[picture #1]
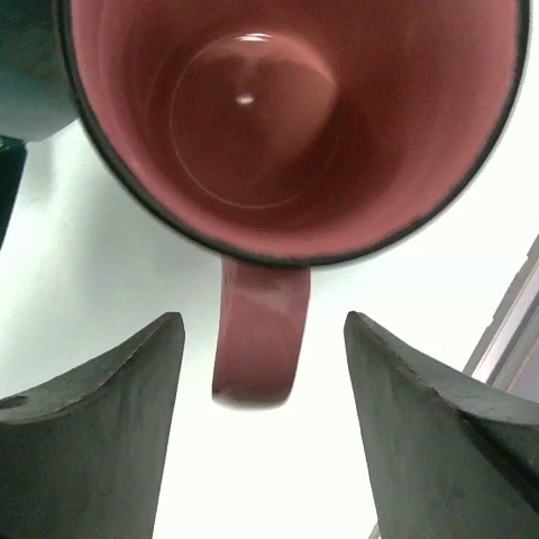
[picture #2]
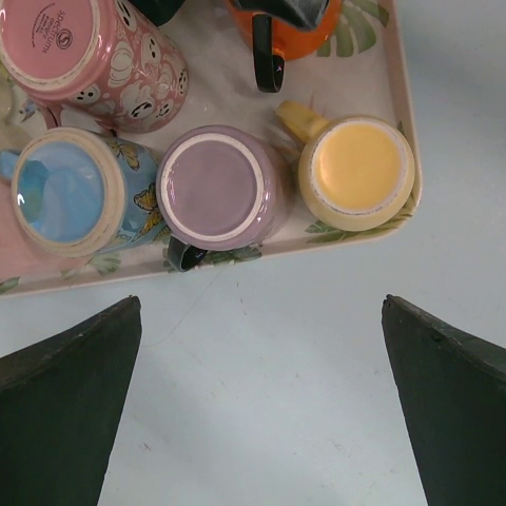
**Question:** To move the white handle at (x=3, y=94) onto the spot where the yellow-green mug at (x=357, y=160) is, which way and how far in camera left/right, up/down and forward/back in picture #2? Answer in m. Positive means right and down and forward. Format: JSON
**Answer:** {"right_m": 0.294, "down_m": 0.094, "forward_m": -0.140}

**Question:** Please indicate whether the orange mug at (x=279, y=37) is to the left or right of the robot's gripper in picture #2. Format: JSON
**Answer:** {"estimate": "right"}

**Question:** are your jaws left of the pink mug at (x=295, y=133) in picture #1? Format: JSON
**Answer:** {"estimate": true}

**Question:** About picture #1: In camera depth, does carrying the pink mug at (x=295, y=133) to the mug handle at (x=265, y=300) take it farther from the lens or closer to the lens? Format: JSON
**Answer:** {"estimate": "closer"}

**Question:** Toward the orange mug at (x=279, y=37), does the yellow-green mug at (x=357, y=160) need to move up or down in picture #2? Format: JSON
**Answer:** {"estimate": "up"}

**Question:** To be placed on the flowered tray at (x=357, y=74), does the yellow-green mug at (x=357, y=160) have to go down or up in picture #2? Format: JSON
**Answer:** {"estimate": "up"}

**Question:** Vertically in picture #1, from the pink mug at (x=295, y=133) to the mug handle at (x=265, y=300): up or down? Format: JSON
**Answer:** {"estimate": "down"}

